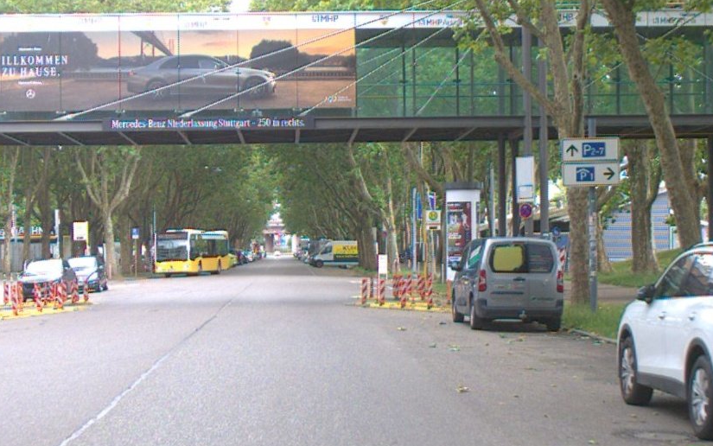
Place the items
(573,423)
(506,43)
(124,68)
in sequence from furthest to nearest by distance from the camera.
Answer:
1. (124,68)
2. (506,43)
3. (573,423)

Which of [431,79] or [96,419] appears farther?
[431,79]

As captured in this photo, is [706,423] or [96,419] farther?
[96,419]

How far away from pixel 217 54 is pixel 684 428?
96.3ft

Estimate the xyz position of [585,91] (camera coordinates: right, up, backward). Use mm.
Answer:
(5834, 3210, -35793)

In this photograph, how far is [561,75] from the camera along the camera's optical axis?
111ft

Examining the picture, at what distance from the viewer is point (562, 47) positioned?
33885mm

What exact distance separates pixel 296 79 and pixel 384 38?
9.20ft

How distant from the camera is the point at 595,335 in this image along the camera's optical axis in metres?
25.7

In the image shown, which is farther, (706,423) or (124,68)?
(124,68)

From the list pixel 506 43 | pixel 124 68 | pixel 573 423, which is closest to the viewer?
pixel 573 423

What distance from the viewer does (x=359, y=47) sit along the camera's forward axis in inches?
1577

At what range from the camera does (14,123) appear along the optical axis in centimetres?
3951

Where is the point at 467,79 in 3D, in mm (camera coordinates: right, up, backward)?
(3229, 3964, -40750)

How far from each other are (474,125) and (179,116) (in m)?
8.52

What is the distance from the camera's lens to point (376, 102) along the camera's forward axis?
133ft

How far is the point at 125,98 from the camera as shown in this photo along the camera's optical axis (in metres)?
40.3

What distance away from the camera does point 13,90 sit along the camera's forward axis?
40.1 metres

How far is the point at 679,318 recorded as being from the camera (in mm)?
13013

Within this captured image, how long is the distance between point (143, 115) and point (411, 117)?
776 centimetres

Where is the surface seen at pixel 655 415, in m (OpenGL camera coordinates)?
(2.89, -1.77, -13.55)

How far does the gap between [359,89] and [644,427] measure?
2856 cm

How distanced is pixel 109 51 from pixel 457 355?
2236 cm
